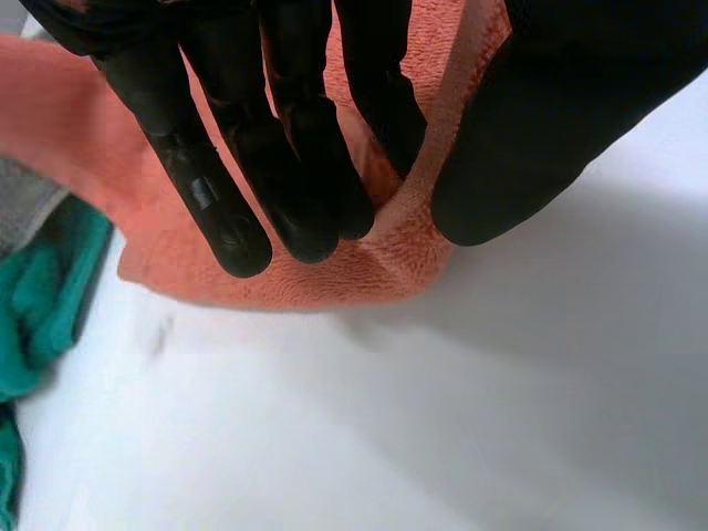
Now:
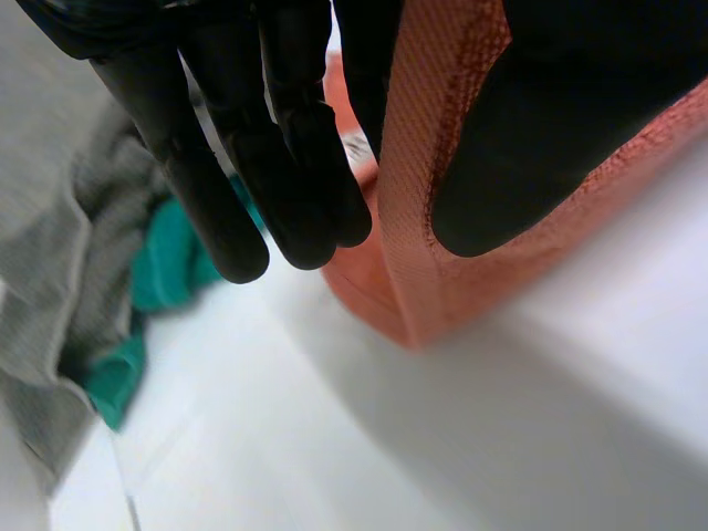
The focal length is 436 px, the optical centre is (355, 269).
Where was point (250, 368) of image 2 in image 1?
[111, 436]
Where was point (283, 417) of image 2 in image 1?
[146, 480]
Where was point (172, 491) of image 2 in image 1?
out of view
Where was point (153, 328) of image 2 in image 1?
[20, 411]
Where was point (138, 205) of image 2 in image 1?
out of view
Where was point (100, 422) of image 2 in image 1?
out of view
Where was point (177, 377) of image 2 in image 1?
[53, 460]
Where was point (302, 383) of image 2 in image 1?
[155, 442]
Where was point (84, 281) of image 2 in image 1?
out of view
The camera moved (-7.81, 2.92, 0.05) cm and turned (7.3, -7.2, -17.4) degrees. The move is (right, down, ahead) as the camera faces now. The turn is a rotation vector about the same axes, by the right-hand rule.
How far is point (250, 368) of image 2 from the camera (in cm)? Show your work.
In image 1: (111, 436)
Lens distortion: small
Without the rotation = (111, 436) rotated by (-7.3, 7.2, 17.4) degrees = (124, 416)
Disparity in x = 124 - 250 = -126 px
Pixels from centre = 124 - 355 = -231 px
Depth = (focal length × move right - pixels from centre × move ahead) / disparity = (436 × (-7.81) - (-231) × 0.05) / (-126) = (-3405.16 - (-11.55)) / (-126) = -3393.61 / (-126) = 26.9 cm
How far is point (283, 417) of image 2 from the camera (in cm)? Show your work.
In image 1: (146, 480)
Lens distortion: small
Without the rotation = (146, 480) rotated by (-7.3, 7.2, 17.4) degrees = (138, 471)
Disparity in x = 138 - 283 = -145 px
Pixels from centre = 138 - 355 = -217 px
Depth = (focal length × move right - pixels from centre × move ahead) / disparity = (436 × (-7.81) - (-217) × 0.05) / (-145) = (-3405.16 - (-10.85)) / (-145) = -3394.31 / (-145) = 23.4 cm
